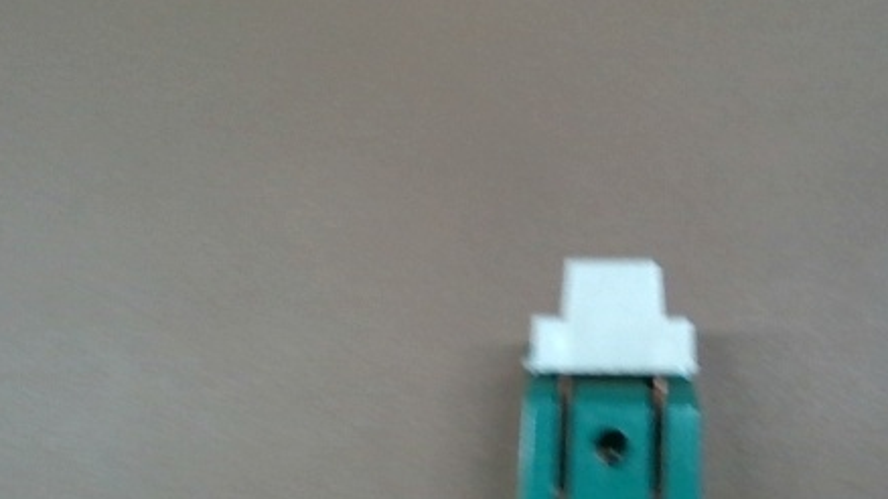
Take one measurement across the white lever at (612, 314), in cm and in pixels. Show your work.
Actual size ≈ 2.8 cm
Edges: (610, 374), (614, 259)
Size in the image = sqrt((614 - 610)^2 + (374 - 259)^2) = 115 px
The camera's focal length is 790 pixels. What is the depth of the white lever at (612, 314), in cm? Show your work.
Depth = focal length * actual size / size in the image = 790 * 2.8 / 115 = 19.2 cm
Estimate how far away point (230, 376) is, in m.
0.237
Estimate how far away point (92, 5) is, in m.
0.278
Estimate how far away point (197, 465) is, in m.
0.229
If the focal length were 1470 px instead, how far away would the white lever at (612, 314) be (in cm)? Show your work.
Depth = focal length * actual size / size in the image = 1470 * 2.8 / 115 = 35.8 cm
